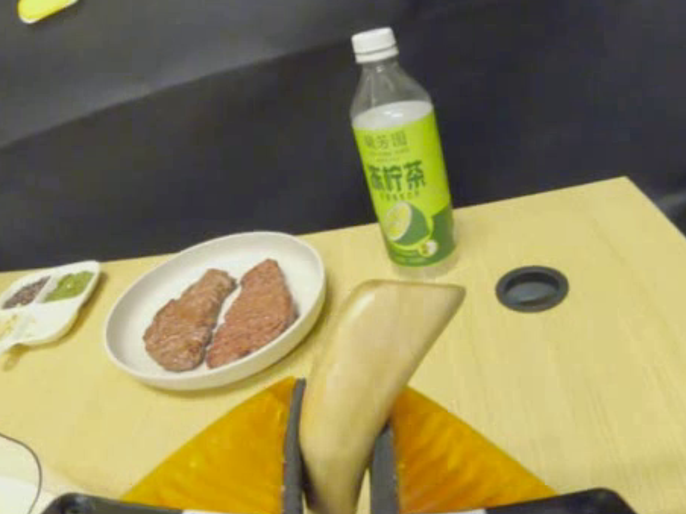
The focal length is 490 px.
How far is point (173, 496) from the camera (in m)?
0.079
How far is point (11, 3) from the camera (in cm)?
54.9
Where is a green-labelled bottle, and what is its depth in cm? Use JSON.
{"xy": [402, 159], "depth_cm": 34.4}
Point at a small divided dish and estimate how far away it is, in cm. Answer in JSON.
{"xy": [38, 304], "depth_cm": 47.8}
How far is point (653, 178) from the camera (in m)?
0.587
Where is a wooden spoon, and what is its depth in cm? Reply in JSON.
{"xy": [377, 347], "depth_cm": 10.9}
